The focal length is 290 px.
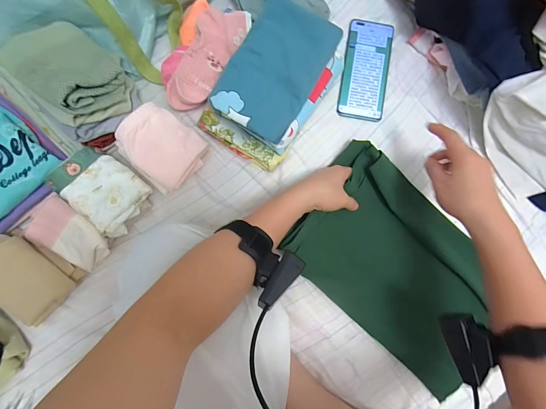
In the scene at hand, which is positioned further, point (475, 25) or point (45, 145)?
point (45, 145)

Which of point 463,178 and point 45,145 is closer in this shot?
point 463,178

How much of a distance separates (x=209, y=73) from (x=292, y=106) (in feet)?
0.466

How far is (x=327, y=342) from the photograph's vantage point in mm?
451

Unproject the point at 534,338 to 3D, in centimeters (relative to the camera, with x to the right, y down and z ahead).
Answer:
(22.5, 11.6, 24.2)

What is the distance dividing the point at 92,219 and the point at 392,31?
0.548 metres

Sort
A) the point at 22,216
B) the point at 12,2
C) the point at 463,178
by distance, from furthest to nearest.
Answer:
the point at 22,216 → the point at 12,2 → the point at 463,178

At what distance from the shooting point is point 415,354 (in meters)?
0.456

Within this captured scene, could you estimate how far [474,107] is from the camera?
0.474 metres

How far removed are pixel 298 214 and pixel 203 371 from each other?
21.3 cm

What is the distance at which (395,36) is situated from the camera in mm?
491

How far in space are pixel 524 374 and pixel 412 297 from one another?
0.696 ft

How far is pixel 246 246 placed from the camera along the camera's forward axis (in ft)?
1.036

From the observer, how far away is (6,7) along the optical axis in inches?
14.46

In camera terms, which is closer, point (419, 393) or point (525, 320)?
point (525, 320)

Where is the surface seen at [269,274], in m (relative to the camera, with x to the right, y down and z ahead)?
(-0.004, 0.081, 0.331)

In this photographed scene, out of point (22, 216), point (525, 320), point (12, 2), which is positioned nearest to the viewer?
point (525, 320)

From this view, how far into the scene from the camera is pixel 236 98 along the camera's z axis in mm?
390

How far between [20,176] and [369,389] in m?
0.602

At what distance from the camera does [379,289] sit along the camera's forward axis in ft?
1.540

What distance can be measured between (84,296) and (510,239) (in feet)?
1.828

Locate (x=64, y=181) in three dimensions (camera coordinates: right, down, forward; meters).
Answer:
(-0.281, -0.031, 0.404)

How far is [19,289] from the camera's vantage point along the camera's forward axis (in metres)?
0.406
